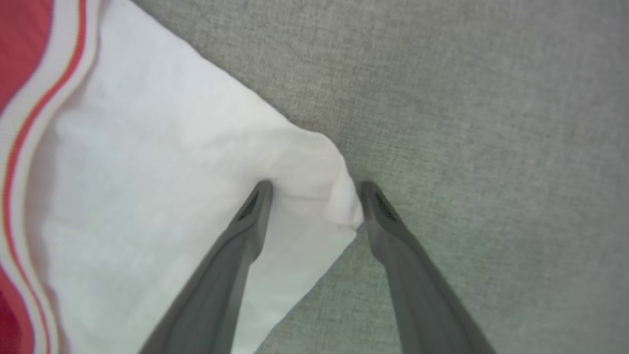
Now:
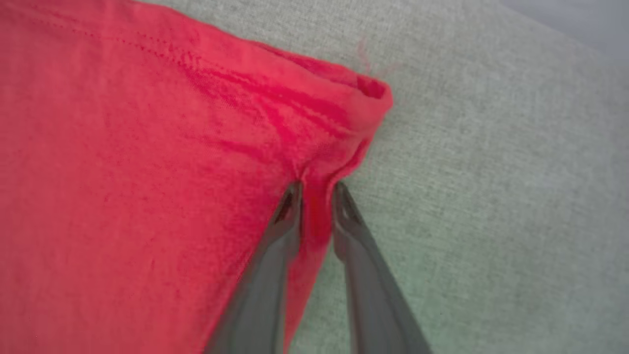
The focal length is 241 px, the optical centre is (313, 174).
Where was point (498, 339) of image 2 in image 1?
[397, 14]
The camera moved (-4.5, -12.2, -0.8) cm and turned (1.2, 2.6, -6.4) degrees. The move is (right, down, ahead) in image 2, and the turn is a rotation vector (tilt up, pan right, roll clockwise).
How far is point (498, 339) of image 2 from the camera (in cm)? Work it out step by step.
Match in image 1: (397, 14)
Lens distortion: too large to triangulate
Depth ~ 9.7 cm
